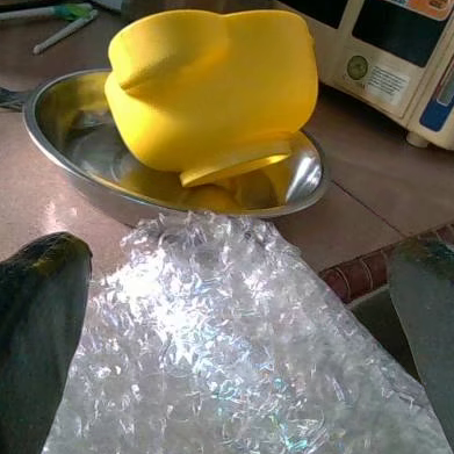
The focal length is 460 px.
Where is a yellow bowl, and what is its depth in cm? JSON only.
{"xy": [209, 91], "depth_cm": 20.0}
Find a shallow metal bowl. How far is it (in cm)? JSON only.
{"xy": [70, 125], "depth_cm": 25.6}
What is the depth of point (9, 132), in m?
0.26
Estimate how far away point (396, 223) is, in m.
0.29
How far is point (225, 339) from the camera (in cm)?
13.4
